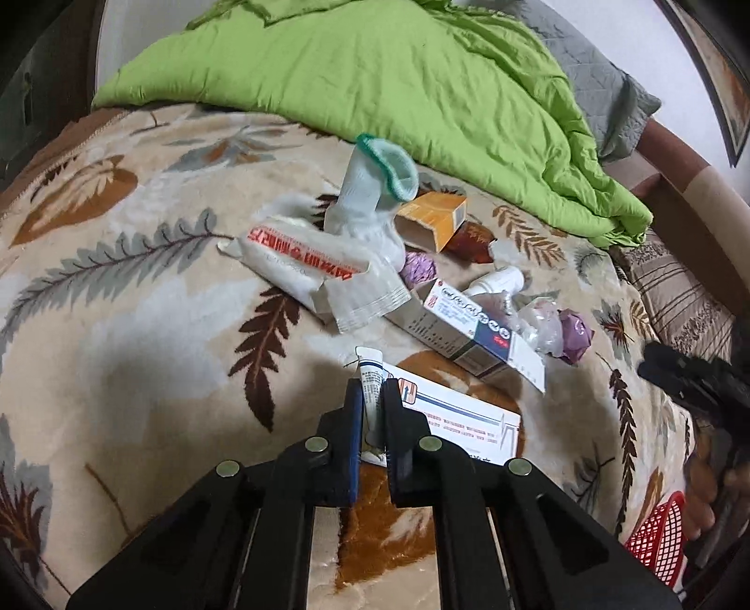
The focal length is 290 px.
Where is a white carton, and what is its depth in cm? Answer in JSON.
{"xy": [438, 314], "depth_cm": 17.4}
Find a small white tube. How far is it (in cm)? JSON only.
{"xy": [368, 359], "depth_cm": 13.9}
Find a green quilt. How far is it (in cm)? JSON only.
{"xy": [464, 87], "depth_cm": 40.4}
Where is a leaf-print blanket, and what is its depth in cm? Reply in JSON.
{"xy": [152, 361], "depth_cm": 12.1}
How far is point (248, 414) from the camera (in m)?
0.128
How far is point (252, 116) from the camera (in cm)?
31.6
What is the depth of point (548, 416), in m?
0.193
